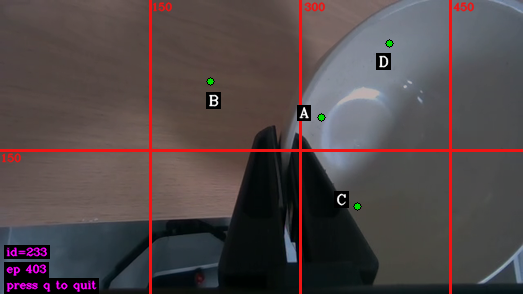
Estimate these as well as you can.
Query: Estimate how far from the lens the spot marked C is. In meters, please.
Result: roughly 0.162 m
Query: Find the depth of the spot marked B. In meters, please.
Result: roughly 0.174 m
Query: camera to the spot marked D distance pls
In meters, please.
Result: roughly 0.128 m
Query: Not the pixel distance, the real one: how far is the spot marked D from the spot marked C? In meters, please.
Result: roughly 0.093 m
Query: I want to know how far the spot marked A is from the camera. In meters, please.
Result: roughly 0.144 m
